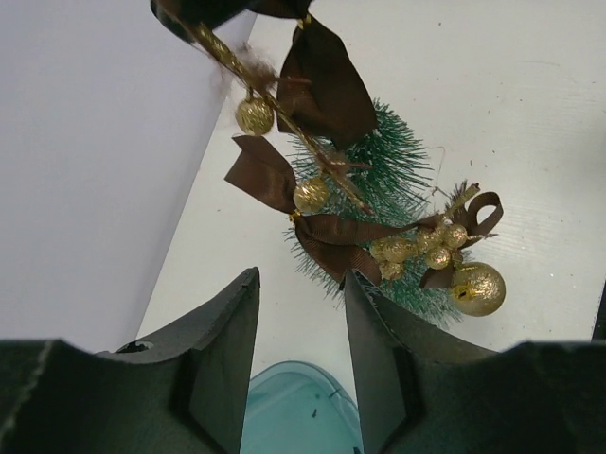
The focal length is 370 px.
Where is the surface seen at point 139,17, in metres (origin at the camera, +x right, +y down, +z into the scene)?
(-0.277, -0.360, 0.614)

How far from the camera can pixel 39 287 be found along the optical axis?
57.8cm

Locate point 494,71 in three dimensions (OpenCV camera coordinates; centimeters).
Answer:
(29.2, -24.9, 56.6)

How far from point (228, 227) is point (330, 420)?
37.9cm

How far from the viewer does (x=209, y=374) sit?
0.076m

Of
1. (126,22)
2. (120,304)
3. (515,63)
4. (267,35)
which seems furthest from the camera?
(267,35)

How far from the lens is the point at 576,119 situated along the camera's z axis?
0.503m

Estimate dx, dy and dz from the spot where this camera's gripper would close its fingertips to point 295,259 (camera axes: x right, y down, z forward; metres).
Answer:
(-0.014, 0.028, 0.483)

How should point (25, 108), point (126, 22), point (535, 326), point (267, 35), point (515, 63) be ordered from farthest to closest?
point (267, 35) > point (126, 22) > point (515, 63) > point (25, 108) > point (535, 326)

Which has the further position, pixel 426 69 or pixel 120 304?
pixel 120 304

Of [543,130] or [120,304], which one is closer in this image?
[543,130]

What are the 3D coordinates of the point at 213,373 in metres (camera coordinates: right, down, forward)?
(-0.020, 0.030, 0.079)

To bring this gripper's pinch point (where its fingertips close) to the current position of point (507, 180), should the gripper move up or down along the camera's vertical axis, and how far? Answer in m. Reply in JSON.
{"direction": "up", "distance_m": 0.092}

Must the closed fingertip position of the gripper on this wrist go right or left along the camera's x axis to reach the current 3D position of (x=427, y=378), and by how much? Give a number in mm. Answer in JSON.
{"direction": "right", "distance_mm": 19}

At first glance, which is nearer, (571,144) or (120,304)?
(571,144)

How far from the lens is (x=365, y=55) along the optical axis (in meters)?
0.673

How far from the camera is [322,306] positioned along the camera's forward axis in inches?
23.32

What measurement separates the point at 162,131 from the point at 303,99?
64.0 centimetres

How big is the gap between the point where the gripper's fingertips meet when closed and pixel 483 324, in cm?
43.0

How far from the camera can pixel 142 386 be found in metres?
0.048

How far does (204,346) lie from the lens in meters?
0.074

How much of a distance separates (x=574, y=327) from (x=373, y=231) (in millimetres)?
410

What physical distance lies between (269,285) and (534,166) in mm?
442

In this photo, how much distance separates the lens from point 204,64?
75.0 centimetres

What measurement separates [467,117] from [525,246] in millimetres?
214

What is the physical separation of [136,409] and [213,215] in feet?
2.303

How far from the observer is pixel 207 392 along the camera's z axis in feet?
0.244
